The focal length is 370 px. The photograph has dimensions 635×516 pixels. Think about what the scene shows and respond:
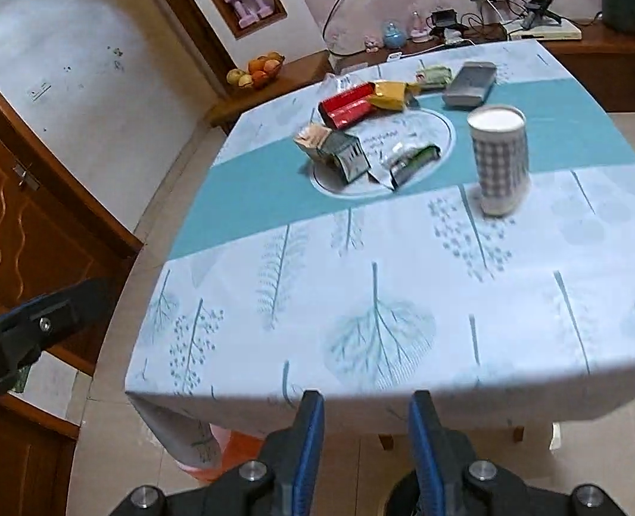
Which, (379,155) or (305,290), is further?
(379,155)

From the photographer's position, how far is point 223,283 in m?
0.437

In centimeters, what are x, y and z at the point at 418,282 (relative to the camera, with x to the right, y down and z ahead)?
(8.9, 2.1, 31.3)

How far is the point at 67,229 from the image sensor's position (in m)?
1.855

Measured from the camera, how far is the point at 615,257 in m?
0.235

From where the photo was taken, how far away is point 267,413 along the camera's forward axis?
13.37 inches

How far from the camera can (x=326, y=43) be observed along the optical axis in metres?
1.623

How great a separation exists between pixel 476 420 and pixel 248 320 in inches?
9.97

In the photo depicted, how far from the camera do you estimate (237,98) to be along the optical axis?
1.558 metres

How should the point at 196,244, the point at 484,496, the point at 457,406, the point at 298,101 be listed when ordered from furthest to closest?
the point at 298,101 > the point at 196,244 > the point at 457,406 > the point at 484,496

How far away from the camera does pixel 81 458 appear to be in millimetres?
1342

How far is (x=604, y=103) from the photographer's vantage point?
3.769 ft

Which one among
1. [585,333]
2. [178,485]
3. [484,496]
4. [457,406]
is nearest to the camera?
[484,496]

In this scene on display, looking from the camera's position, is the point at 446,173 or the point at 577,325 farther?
the point at 446,173

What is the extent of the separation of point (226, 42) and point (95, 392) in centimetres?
187.5

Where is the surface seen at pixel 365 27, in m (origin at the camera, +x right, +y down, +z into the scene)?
(0.191, -1.148, 1.526)

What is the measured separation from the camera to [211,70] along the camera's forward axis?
307.4 cm

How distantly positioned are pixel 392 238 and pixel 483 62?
380 millimetres

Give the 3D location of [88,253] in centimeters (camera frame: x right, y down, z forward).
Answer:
(-145.9, -7.6, 198.6)

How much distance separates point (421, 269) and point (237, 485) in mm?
279

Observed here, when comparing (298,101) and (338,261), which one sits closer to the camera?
(338,261)

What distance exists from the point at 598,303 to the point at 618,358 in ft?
0.161

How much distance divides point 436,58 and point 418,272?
0.510 m
